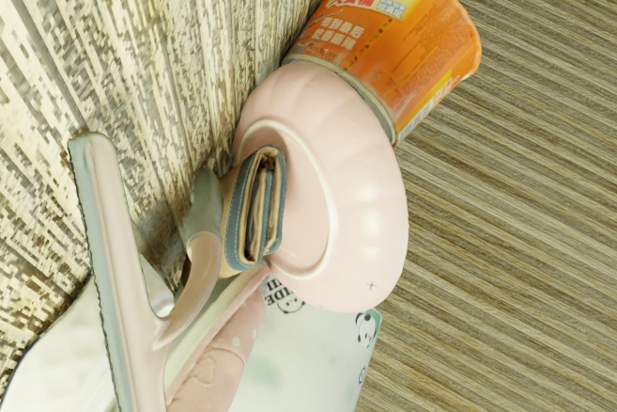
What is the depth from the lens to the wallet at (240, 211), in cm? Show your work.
Opposite edges: (273, 145), (219, 279)
Actual span across the line of sight ~ 10.5 cm
Span in the image = sqrt((273 - 219)**2 + (279 - 145)**2) = 144 px
Focal length ~ 860 px
Distance from the camera = focal length * actual span / span in the image = 860 * 10.5 / 144 = 62.7 cm
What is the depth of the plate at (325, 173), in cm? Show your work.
Opposite edges: (283, 65), (366, 310)
Actual span across the line of sight ~ 19.1 cm
Span in the image = sqrt((366 - 283)**2 + (310 - 65)**2) = 259 px
Distance from the camera = focal length * actual span / span in the image = 860 * 19.1 / 259 = 63.4 cm
